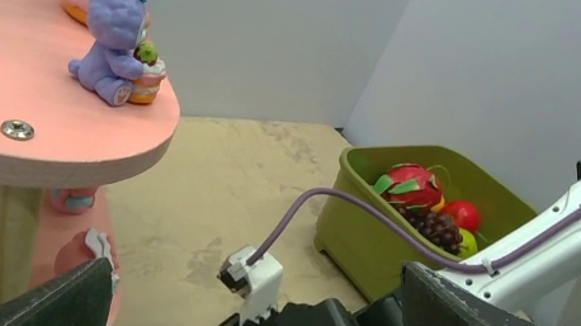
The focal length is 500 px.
Project the fingertip-to-purple bunny @ (108, 70) vector onto the approach axis: how long is it, in mm? Roughly is fine.
Answer:
About 139 mm
does the tool need to go right to center on the purple bunny @ (108, 70)
True or false?
Answer:
False
